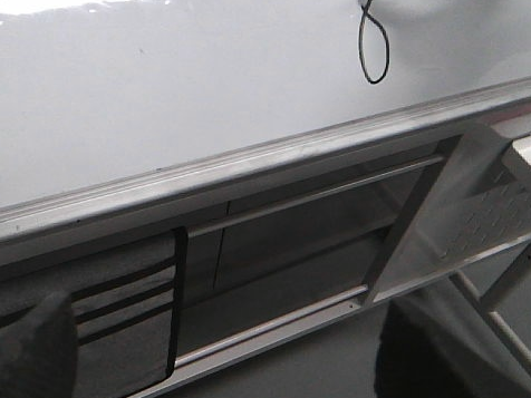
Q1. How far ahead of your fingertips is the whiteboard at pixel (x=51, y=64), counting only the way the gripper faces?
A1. Roughly 21.4 cm.

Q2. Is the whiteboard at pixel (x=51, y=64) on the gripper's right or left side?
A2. Left, as far as I can tell.

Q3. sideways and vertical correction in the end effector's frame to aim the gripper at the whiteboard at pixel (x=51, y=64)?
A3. It's 9.7 cm to the left and 2.4 cm up in the gripper's frame.

